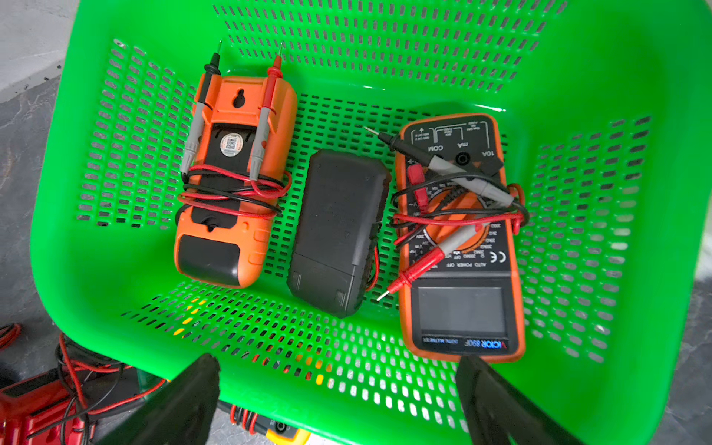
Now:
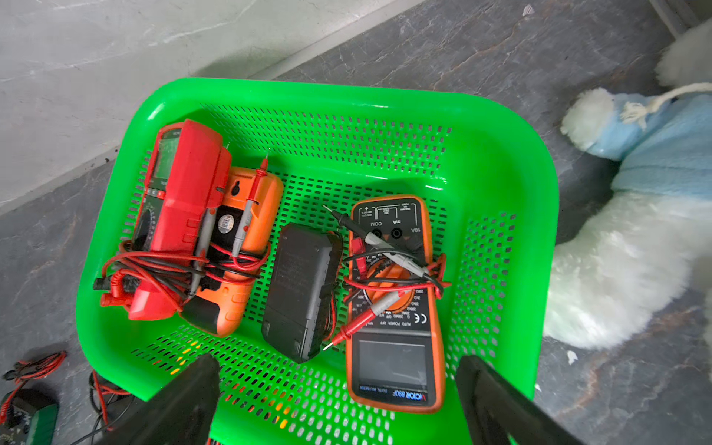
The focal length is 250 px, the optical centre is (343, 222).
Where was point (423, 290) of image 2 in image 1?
[500, 224]
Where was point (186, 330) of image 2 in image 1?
[188, 288]
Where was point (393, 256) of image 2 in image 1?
[469, 182]
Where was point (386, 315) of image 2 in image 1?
[454, 256]
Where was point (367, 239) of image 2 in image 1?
[432, 164]
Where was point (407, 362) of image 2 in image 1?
[481, 308]
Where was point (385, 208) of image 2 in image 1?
[446, 129]
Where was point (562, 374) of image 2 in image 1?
hidden
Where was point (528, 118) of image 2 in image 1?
hidden
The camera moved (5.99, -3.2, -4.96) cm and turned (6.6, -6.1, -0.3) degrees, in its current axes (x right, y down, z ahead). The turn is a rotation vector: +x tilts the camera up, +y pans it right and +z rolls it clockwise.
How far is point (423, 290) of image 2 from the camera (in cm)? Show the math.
In image 1: (500, 224)
Lens distortion: small
Without the rotation = (500, 224) rotated by (-6.6, 6.1, 0.3) degrees = (541, 255)
Shift in x = 541 − 423 = 118 px
Pixels from centre = 541 − 343 = 198 px
Depth = (focal length × move right − pixels from centre × move ahead) ÷ shift = (250 × 5.99 − 198 × (-4.96)) ÷ 118 = (1497.5 − (-982.08)) ÷ 118 = 2479.58 ÷ 118 = 21.0 cm
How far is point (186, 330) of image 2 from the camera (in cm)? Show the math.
In image 1: (188, 288)
Lens distortion: small, but non-square pixels can throw off triangulation
Depth by eye ≈ 27.4 cm
